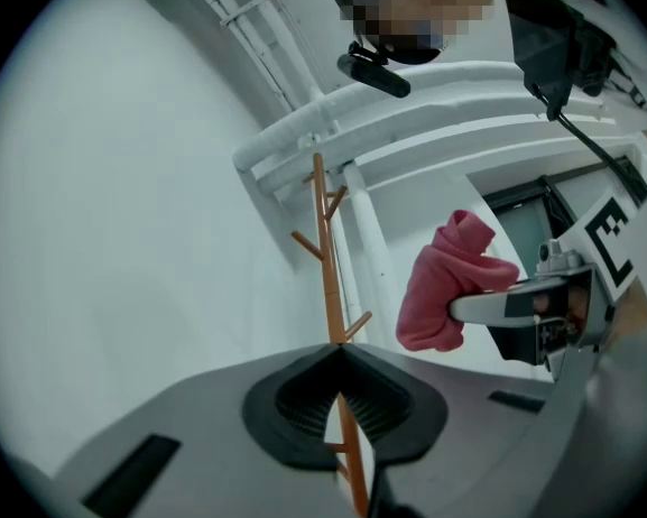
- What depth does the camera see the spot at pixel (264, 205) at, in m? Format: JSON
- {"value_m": 0.880}
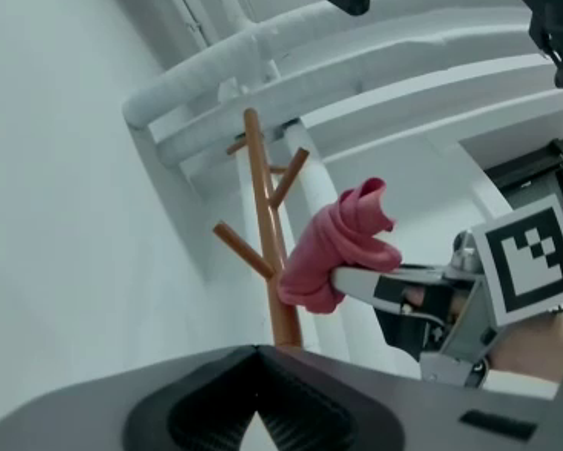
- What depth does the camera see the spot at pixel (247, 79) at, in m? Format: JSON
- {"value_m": 0.843}
